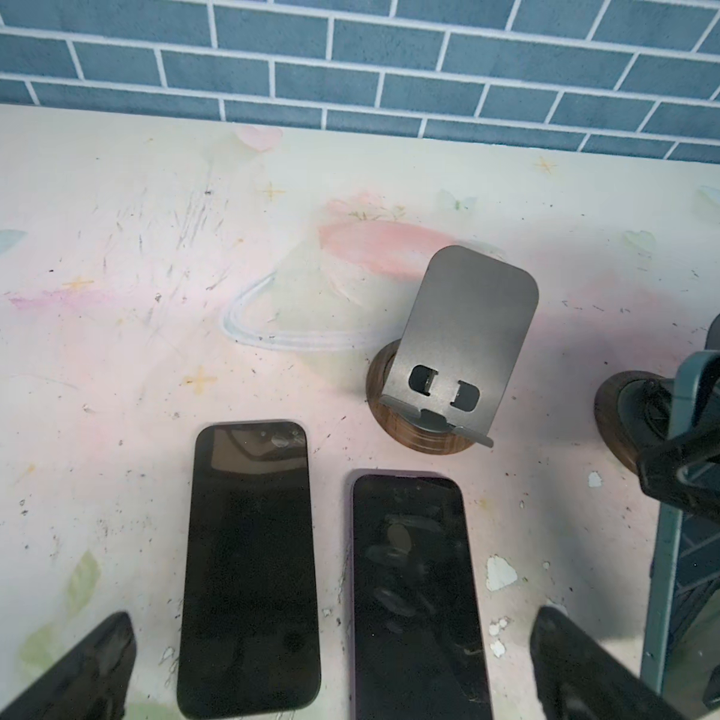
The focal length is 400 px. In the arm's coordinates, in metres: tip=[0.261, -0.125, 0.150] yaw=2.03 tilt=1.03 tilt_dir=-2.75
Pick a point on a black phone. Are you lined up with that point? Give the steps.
Black phone: pixel (251, 646)
Going straight down, the gripper lands at: (293, 650)
Error right in the image ~ -0.022 m
Error up in the image ~ 0.002 m
Image right, in the arm's axes = (cos(yaw), sin(yaw)) = (cos(2.03), sin(2.03)) = (-0.443, 0.896)
Image up, in the arm's axes = (-sin(yaw), cos(yaw)) = (-0.896, -0.443)
Move = error right * image right + error up * image up = -0.022 * (-0.443, 0.896) + 0.002 * (-0.896, -0.443) = (0.008, -0.021) m
New position = tip + move = (0.261, -0.125) + (0.008, -0.021) = (0.269, -0.146) m
Distance to move = sqrt(0.008**2 + (-0.021)**2) = 0.022 m
Lined up (within 0.02 m)? 0.022 >= 0.02, so no
